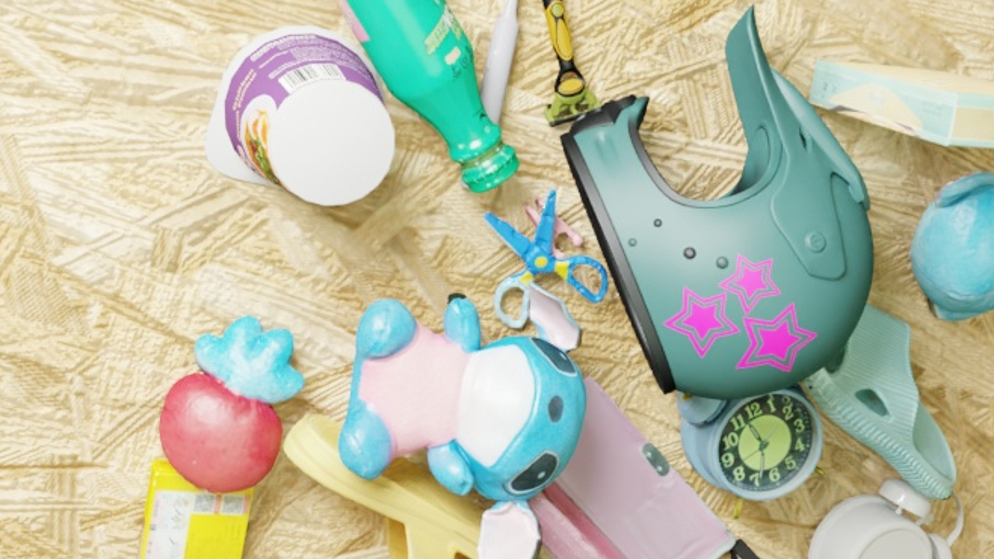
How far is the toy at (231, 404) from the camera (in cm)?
102.0
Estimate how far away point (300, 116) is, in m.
0.89
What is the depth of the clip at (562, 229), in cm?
108.5
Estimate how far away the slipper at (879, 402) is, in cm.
118.2
